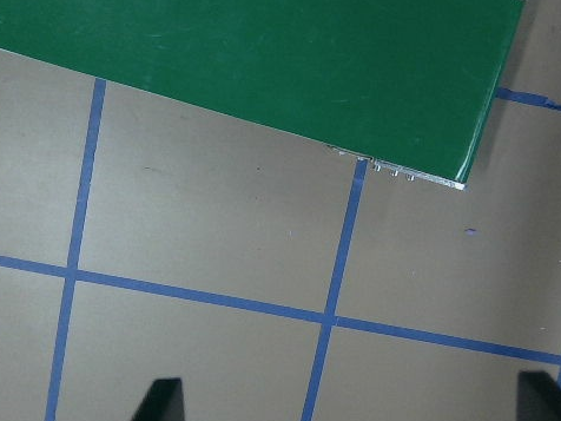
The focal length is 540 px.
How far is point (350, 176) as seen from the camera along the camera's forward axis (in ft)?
1.625

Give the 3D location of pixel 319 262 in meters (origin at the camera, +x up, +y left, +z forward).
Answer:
(-0.048, -0.037, 0.511)

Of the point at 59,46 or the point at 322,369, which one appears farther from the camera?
the point at 322,369

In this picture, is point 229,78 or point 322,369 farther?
point 322,369

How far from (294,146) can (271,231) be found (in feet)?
0.267

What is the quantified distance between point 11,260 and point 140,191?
137 mm

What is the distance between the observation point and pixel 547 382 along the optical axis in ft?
0.442

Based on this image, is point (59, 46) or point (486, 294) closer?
point (59, 46)

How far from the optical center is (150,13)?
406 millimetres

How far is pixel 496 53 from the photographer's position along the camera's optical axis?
40.5 centimetres

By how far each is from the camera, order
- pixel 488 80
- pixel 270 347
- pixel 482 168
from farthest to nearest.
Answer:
pixel 270 347 > pixel 482 168 > pixel 488 80

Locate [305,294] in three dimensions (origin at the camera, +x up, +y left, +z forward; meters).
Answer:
(-0.079, -0.024, 0.518)

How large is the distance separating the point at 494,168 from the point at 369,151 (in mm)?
146

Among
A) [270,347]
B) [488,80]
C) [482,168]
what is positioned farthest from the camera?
[270,347]

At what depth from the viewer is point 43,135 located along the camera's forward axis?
49.6 cm

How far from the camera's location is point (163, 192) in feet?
1.650

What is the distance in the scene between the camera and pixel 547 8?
1.518 feet

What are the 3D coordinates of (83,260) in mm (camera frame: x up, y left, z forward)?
(-45, 182, 517)

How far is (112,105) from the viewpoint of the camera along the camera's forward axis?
489 mm

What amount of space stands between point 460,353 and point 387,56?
296 mm

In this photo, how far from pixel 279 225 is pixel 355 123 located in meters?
0.134

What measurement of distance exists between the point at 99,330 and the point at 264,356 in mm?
157

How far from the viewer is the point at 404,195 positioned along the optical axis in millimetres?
497
